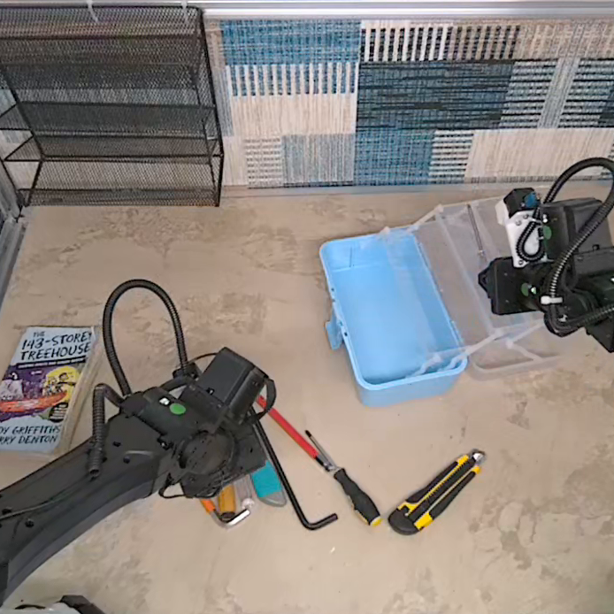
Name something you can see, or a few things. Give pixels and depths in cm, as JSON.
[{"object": "blue plastic tool box", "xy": [393, 326], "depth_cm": 105.0}, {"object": "black handled screwdriver", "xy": [364, 506], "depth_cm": 85.2}, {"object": "black hex key", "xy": [309, 523], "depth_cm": 85.7}, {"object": "teal utility knife", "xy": [268, 486], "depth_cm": 88.6}, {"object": "colourful paperback book", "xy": [39, 393], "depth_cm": 94.9}, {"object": "yellow black utility knife", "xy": [418, 510], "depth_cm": 85.6}]
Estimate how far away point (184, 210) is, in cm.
121.4
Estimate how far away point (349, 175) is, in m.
1.259
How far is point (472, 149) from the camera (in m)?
1.220
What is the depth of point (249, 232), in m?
1.179
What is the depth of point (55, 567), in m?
0.837
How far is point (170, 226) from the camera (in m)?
1.188
